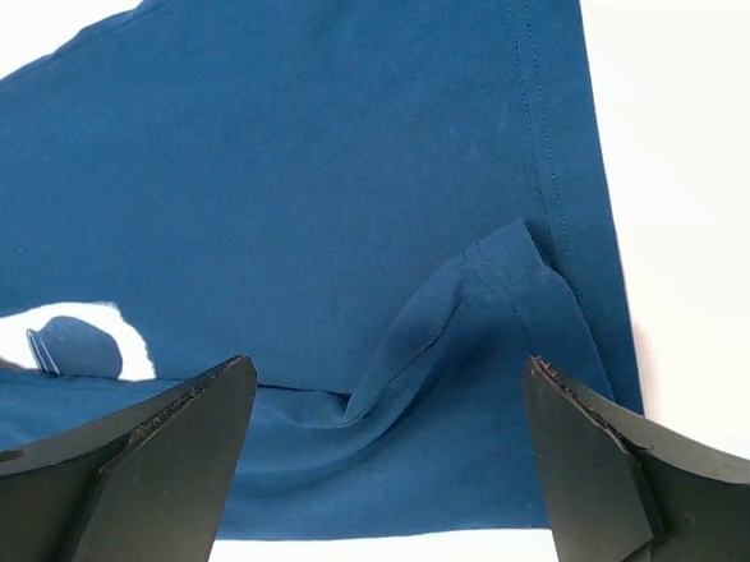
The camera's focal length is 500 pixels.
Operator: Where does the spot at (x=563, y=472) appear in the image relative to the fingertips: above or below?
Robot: below
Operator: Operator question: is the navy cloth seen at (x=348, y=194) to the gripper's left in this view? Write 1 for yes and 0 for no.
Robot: 1
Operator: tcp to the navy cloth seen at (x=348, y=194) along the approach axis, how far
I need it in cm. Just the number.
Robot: 10.4
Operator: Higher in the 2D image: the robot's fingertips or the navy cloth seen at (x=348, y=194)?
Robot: the navy cloth seen at (x=348, y=194)
